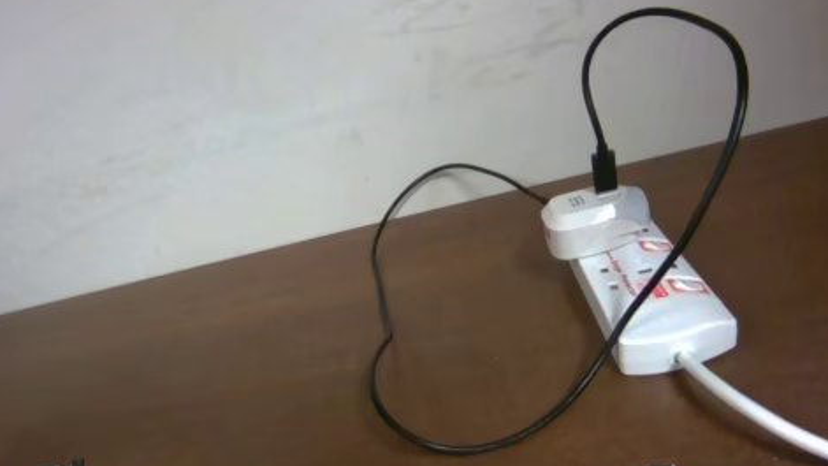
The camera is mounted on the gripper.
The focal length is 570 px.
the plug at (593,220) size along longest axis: 6.8 centimetres
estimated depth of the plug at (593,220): 38.6 centimetres
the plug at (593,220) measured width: 4.6 centimetres
